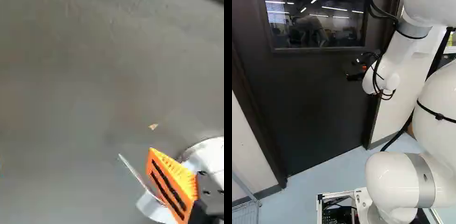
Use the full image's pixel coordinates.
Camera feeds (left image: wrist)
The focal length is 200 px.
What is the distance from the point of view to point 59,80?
6.23 inches

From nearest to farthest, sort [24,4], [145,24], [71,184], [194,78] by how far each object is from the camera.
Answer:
[24,4] → [145,24] → [194,78] → [71,184]

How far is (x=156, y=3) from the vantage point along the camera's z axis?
0.480 ft

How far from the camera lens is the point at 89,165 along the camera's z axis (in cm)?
21.8

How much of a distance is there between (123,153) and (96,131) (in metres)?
0.045

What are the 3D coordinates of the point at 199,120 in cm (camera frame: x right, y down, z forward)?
(8.3, 0.8, 21.4)

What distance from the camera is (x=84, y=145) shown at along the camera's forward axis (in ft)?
0.658

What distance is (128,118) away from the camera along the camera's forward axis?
0.638 ft

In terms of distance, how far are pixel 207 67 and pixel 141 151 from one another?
0.100 meters

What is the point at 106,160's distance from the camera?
0.218 meters

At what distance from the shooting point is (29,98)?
16.0cm

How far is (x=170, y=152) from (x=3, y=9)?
8.18 inches

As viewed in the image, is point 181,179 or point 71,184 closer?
point 181,179

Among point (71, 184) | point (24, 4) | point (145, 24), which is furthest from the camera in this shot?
point (71, 184)

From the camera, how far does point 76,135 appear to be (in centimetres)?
19.2

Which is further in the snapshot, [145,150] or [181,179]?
[145,150]

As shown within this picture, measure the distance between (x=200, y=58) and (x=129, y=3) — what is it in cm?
7.5

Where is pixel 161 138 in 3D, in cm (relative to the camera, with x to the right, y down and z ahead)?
(4.8, 2.6, 21.7)

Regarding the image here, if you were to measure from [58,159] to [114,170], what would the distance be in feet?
0.219

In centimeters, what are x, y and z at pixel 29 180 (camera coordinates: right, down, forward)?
(-9.4, 7.9, 21.2)

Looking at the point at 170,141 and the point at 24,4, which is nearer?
the point at 24,4

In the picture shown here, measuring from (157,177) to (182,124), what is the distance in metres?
0.063

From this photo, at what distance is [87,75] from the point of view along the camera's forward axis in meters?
0.162
